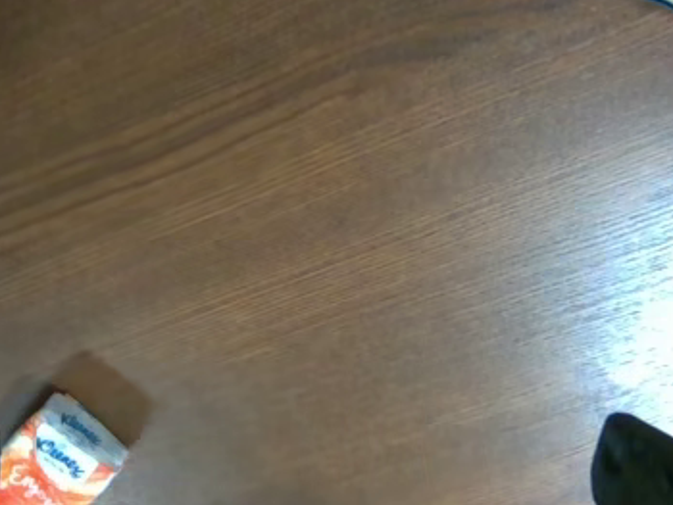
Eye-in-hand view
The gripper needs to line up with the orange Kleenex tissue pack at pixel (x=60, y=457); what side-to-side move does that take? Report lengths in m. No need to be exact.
0.13 metres to the left.
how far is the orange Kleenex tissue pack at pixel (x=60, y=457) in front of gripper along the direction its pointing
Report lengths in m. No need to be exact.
About 0.18 metres.
